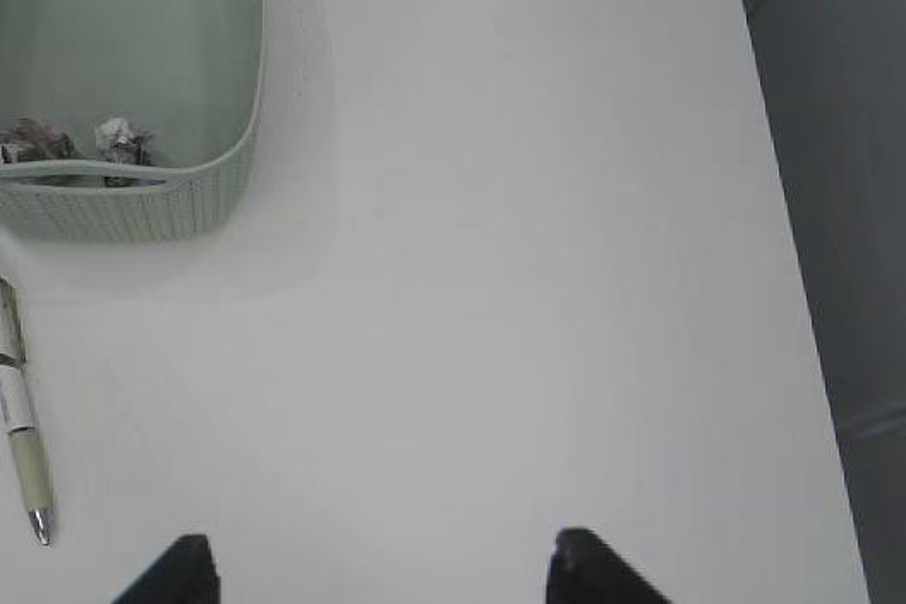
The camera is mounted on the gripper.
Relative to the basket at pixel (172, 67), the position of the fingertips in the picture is lower.
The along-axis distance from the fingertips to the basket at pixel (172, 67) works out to 409 mm.
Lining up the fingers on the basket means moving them 109 mm to the left and 35 mm up.
